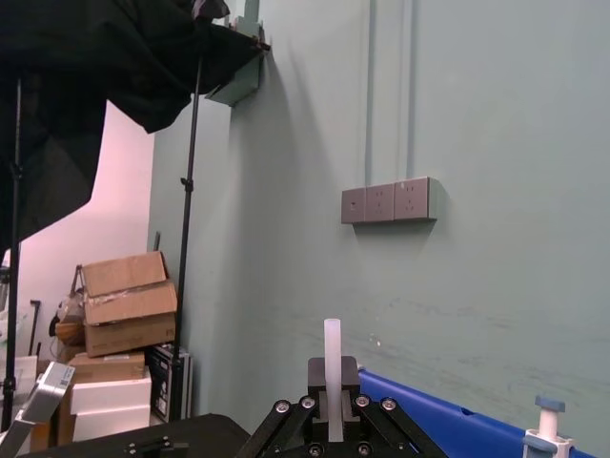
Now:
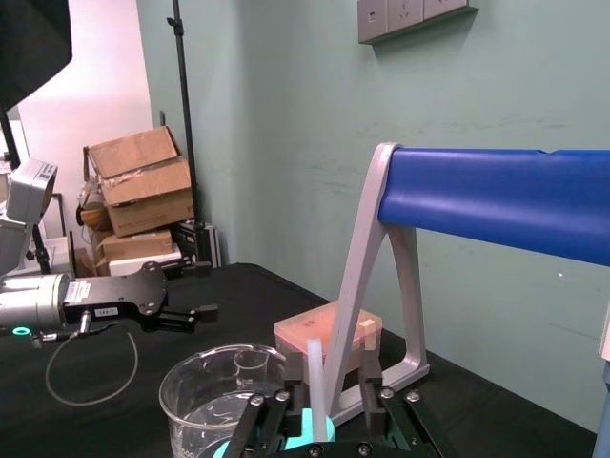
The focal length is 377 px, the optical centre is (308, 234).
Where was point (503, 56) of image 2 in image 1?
[457, 259]
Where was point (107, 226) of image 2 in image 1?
[79, 341]
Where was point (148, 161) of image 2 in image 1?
[136, 283]
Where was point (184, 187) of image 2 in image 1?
[167, 311]
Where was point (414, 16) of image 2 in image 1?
[386, 214]
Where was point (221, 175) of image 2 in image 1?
[205, 303]
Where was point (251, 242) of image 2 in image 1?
[225, 377]
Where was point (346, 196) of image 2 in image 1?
[322, 349]
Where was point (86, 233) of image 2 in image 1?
[55, 346]
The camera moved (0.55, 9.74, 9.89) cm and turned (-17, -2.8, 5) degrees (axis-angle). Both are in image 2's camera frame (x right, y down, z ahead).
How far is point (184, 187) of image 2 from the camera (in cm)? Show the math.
Same point in image 1: (167, 311)
Lens distortion: small
Without the rotation = (167, 311) rotated by (17, 2.8, -5) degrees = (192, 209)
Disparity in y = 209 − 187 = 22 px
Pixels from centre = 209 − 234 = -25 px
Depth = (focal length × move down − pixels from centre × move ahead) ÷ disparity = (377 × 9.74 − (-25) × 9.89) ÷ 22 = (3671.98 − (-247.25)) ÷ 22 = 3919.23 ÷ 22 = 178.1 cm
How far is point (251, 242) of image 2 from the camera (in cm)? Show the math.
Same point in image 1: (225, 377)
Lens distortion: small
Without the rotation = (225, 377) rotated by (17, 2.8, -5) degrees = (256, 264)
Disparity in y = 264 − 242 = 22 px
Pixels from centre = 264 − 234 = 30 px
Depth = (focal length × move down − pixels from centre × move ahead) ÷ disparity = (377 × 9.74 − 30 × 9.89) ÷ 22 = (3671.98 − 296.7) ÷ 22 = 3375.28 ÷ 22 = 153.4 cm
